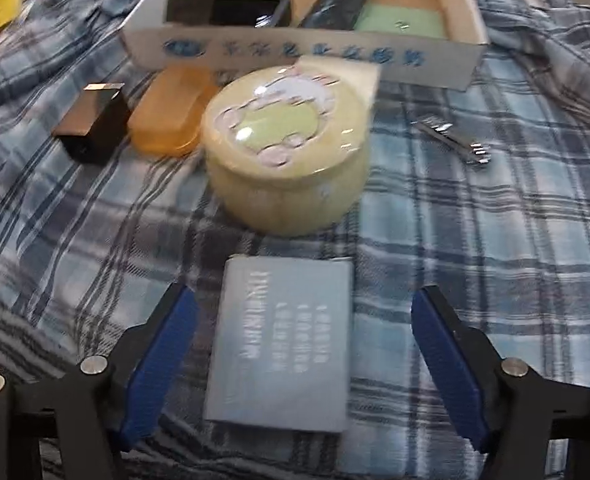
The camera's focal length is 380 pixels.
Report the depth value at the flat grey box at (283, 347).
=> 12.6 centimetres.
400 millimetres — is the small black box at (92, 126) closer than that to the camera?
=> Yes.
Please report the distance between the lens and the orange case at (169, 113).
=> 19.2 centimetres.
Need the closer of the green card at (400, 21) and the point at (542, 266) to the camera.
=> The point at (542, 266).
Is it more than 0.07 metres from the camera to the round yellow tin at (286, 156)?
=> Yes.
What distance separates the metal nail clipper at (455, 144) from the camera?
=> 19.0 centimetres.
